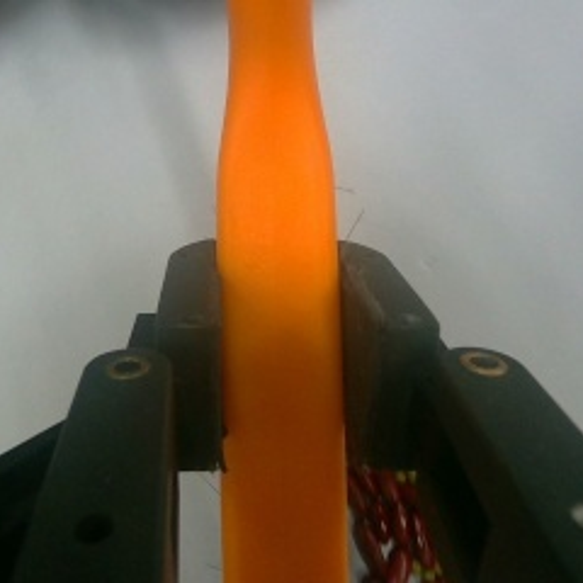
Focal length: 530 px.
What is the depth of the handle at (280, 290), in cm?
9.1
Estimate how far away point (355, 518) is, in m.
0.17
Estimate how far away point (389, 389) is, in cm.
7.8
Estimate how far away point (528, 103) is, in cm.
20.0
